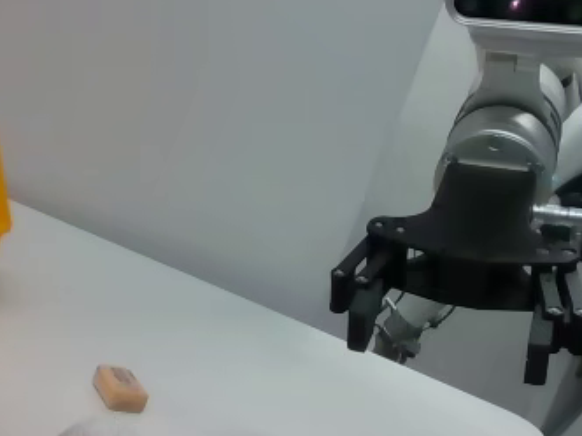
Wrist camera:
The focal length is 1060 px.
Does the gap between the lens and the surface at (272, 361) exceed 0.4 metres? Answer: yes
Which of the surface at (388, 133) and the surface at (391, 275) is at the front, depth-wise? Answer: the surface at (391, 275)
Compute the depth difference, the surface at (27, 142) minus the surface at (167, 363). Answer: about 0.258 metres
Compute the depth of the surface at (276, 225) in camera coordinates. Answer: about 0.954 metres
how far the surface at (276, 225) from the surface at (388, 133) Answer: about 0.128 metres
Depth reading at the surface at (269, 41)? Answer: about 0.923 metres
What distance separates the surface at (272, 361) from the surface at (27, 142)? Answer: about 0.337 metres
